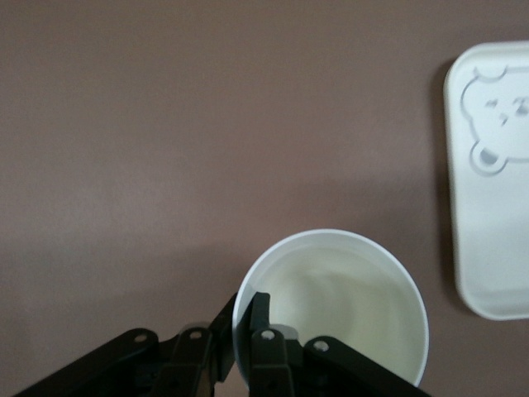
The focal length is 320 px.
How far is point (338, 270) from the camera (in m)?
0.19
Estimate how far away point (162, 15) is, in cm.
26.5
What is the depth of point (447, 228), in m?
0.27
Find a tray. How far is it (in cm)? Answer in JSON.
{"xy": [497, 207], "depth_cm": 26.6}
